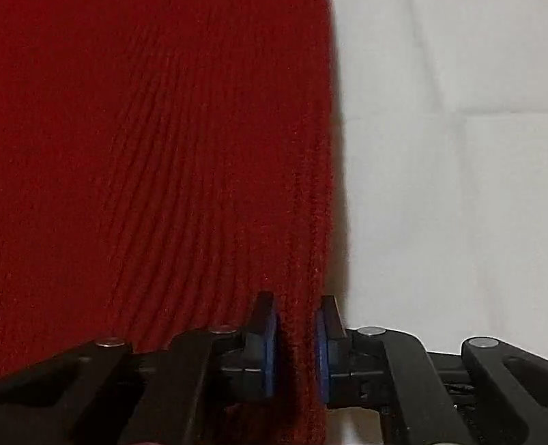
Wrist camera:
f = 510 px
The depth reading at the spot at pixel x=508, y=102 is 23.1 cm.
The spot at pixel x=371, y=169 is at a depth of 22.2 cm.
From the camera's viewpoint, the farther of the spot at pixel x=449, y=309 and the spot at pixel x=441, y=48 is the spot at pixel x=441, y=48.
